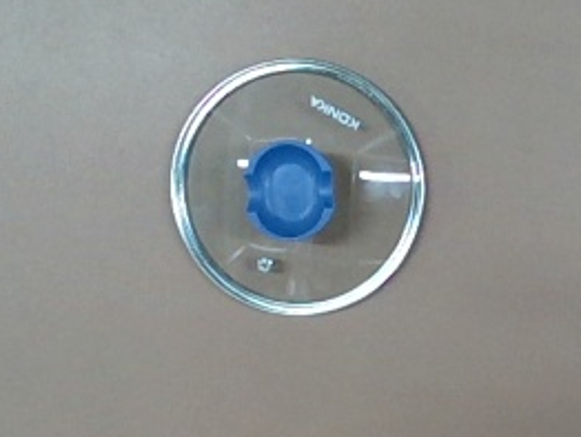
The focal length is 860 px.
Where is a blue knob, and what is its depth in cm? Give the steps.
Position in the image: (289, 174)
Edge pixels: (286, 142), (292, 239)
Span in pixels = sqrt((292 - 286)^2 + (239 - 142)^2) = 97 px
True span ≈ 6.0 cm
Distance from the camera = focal length * true span / span in pixels = 860 * 6.0 / 97 = 53.2 cm
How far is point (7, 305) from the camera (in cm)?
61.4
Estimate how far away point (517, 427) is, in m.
0.62
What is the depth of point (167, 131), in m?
0.59
